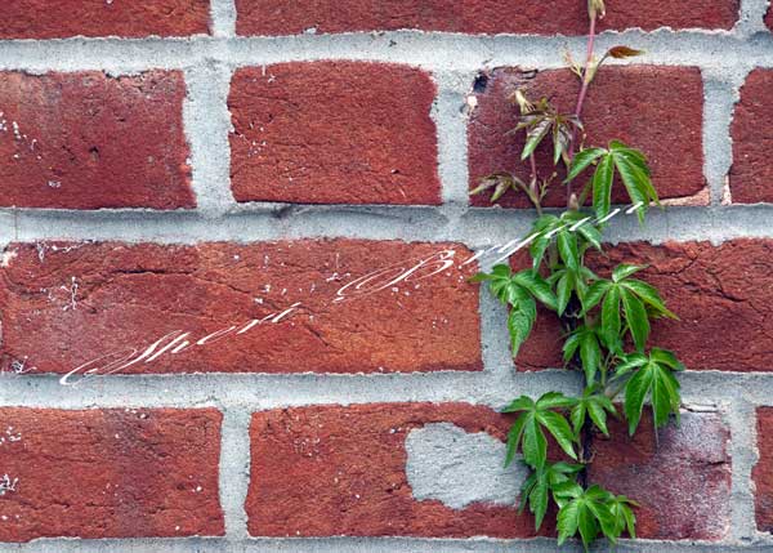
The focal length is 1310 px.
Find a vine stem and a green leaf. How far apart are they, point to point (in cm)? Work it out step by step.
Vine stem: at (582, 93), depth ≈ 57.7 cm
Green leaf: at (653, 388), depth ≈ 57.5 cm
Offset across the image ≈ 13.3 cm
Depth offset = 57.7 − 57.5 = 0.2 cm
Straight-line distance = √(offset across the image² + depth offset²) = √(13.3² + 0.2²) = 13.3 cm
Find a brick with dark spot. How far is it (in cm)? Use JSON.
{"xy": [381, 500], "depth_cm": 59.6}
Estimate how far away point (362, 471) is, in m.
0.59
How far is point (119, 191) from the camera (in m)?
0.59
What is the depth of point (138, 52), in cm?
58.1
